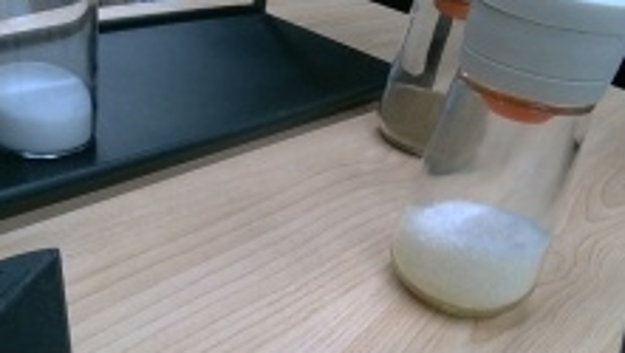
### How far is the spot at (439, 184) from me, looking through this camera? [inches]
10.1 inches

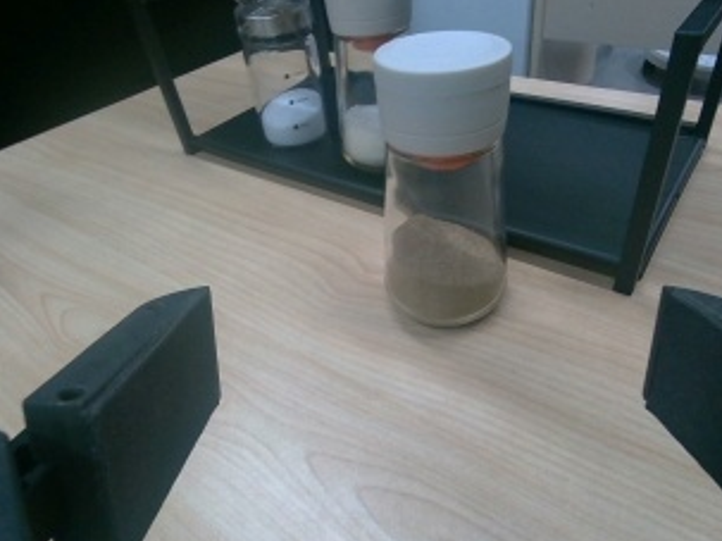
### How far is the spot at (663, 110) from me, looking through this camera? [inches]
8.5 inches

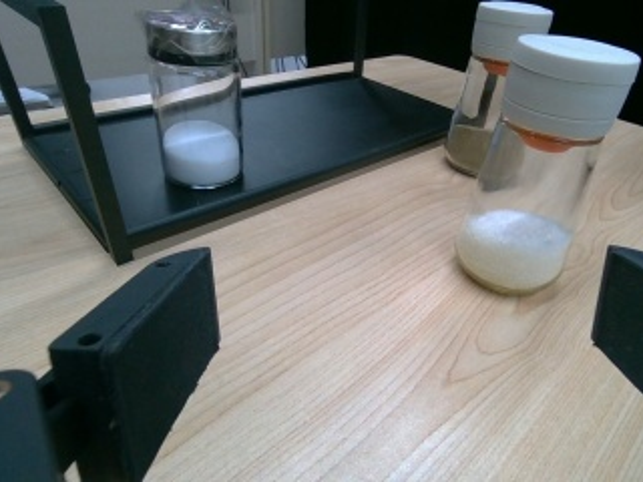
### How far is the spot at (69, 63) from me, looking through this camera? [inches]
7.9 inches

